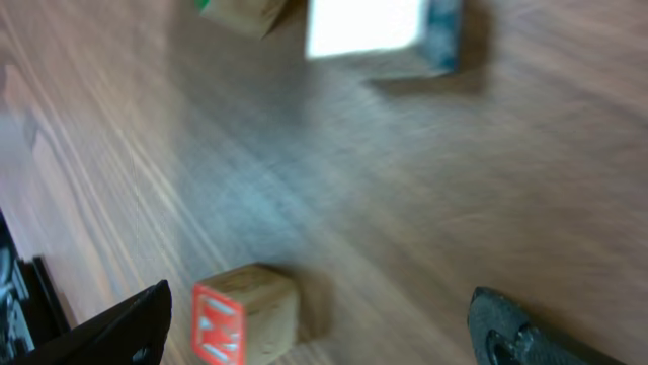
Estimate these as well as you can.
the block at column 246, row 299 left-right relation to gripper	Left.
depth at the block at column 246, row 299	117 mm.
